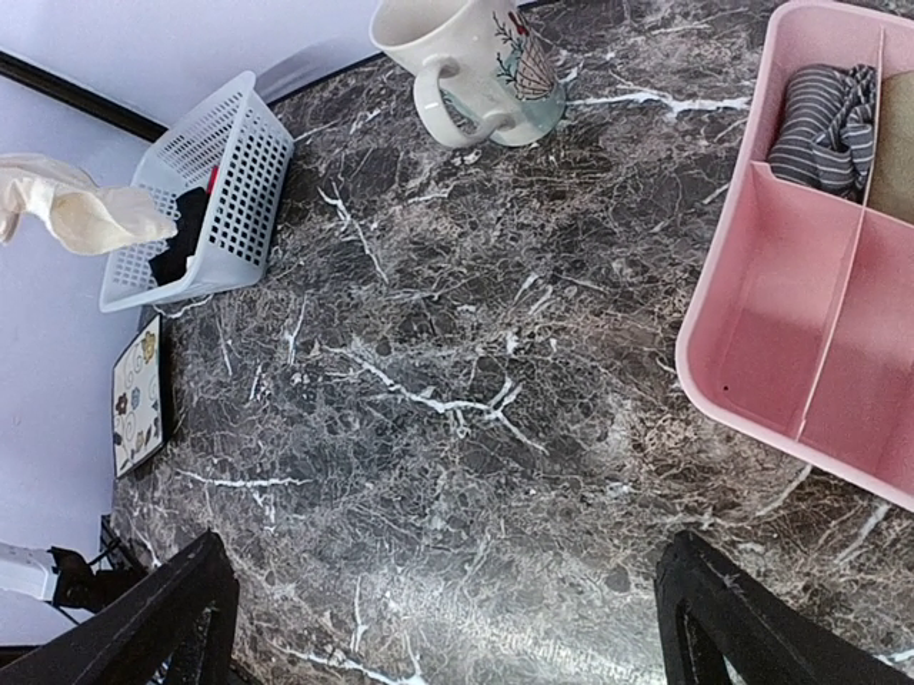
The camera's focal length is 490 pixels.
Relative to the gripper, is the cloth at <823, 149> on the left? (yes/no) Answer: No.
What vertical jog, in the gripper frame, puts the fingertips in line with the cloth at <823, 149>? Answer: Up by 3.8 in.
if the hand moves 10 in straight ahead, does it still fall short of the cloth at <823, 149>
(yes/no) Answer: No.
